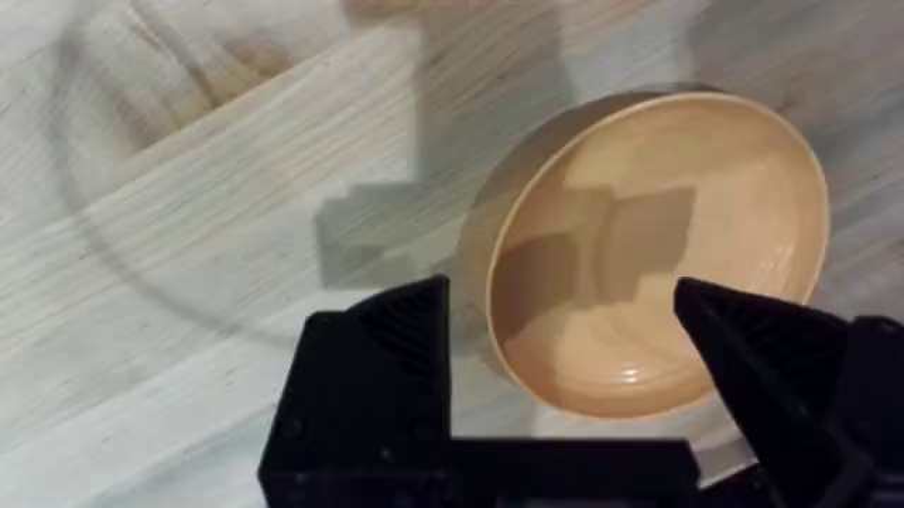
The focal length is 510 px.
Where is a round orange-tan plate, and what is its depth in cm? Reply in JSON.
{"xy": [680, 192], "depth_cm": 26.2}
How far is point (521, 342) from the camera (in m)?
0.277
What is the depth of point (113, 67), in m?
0.201
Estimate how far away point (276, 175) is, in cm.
22.7
